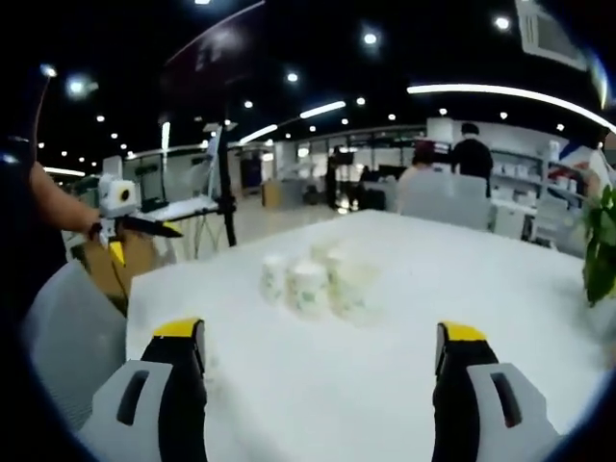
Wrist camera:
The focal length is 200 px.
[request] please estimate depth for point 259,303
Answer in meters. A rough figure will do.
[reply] Depth: 0.4 m.
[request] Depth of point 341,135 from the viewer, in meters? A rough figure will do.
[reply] 5.4 m.
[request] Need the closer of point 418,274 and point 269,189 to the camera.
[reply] Closer: point 418,274
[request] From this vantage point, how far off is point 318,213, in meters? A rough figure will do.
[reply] I'd estimate 4.9 m.
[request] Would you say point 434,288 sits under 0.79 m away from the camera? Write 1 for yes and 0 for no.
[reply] 1
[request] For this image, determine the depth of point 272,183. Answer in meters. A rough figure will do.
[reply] Somewhere near 5.3 m.
